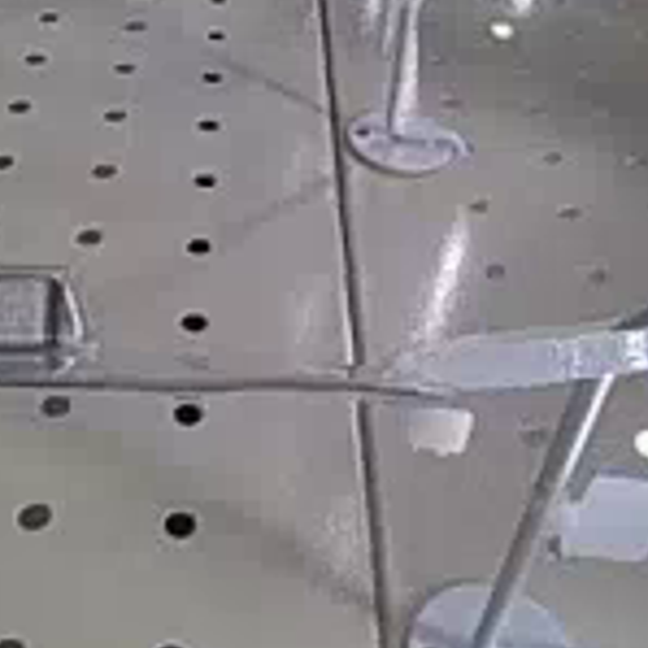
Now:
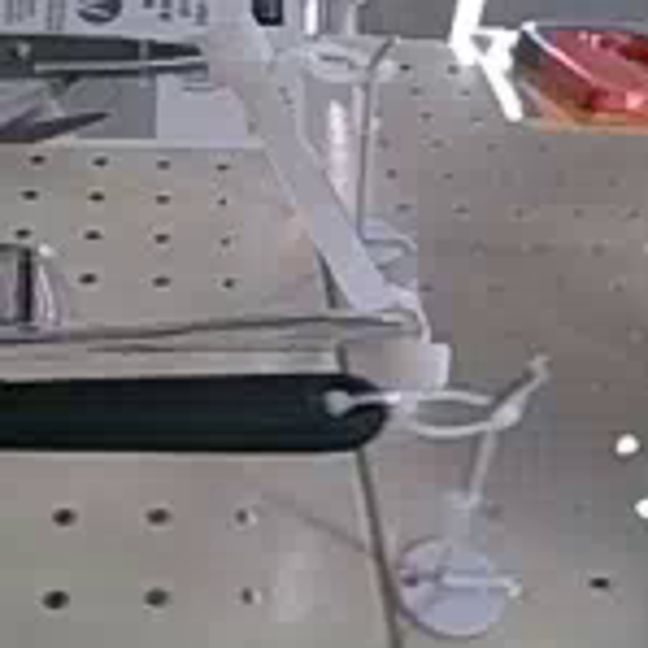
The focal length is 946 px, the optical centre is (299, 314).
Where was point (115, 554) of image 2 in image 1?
[80, 86]
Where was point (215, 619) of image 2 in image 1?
[168, 135]
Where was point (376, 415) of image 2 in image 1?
out of view
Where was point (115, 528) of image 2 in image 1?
[83, 71]
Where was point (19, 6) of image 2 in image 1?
out of view
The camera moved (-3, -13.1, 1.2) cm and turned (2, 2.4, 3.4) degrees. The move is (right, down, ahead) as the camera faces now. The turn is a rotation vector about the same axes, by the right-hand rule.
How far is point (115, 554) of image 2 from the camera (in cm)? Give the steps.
Same point in image 1: (80, 86)
Lens distortion: small
With the camera's turn undone = (80, 86) rotated by (-2, -2.4, -3.4) degrees = (27, 133)
Disparity in y = 133 - 554 = -421 px
Pixels from centre = 133 - 314 = -181 px
Depth = (focal length × move down - pixels from centre × move ahead) / disparity = (946 × (-13.1) - (-181) × 1.2) / (-421) = (-12392.6 - (-217.2)) / (-421) = -12175.4 / (-421) = 28.9 cm
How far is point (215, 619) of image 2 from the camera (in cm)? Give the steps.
Same point in image 1: (168, 135)
Lens distortion: small
With the camera's turn undone = (168, 135) rotated by (-2, -2.4, -3.4) degrees = (119, 177)
Disparity in y = 177 - 619 = -442 px
Pixels from centre = 177 - 314 = -137 px
Depth = (focal length × move down - pixels from centre × move ahead) / disparity = (946 × (-13.1) - (-137) × 1.2) / (-442) = (-12392.6 - (-164.4)) / (-442) = -12228.2 / (-442) = 27.7 cm
